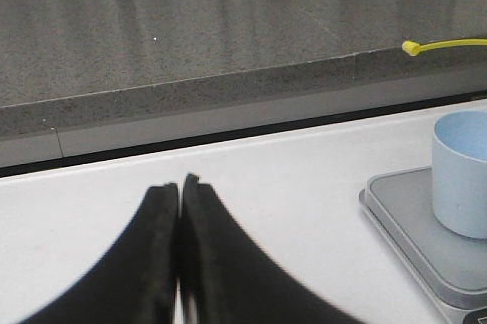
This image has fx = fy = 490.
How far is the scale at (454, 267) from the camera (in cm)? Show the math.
Real span ~ 5.8 cm
Opposite edges: (419, 282), (476, 239)
Span in the image = sqrt((476 - 419)**2 + (282 - 239)**2) = 71 px
Distance from the camera = focal length * real span / span in the image = 490 * 5.8 / 71 = 40.0 cm
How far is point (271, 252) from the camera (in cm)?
45.8
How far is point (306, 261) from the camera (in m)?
0.443
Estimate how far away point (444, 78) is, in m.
0.635
